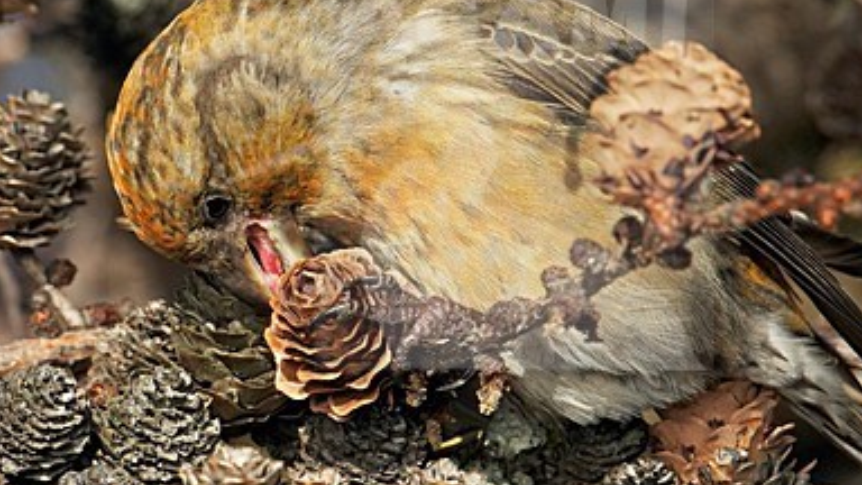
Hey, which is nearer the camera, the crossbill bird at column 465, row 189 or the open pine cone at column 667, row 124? the open pine cone
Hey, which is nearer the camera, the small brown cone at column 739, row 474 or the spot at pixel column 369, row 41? the small brown cone at column 739, row 474
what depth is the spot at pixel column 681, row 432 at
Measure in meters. 0.415 m
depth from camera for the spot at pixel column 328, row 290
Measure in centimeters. 39.6 cm
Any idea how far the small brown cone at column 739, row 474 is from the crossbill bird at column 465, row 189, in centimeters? 7.9 cm
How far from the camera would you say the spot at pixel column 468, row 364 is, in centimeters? 40.8 cm
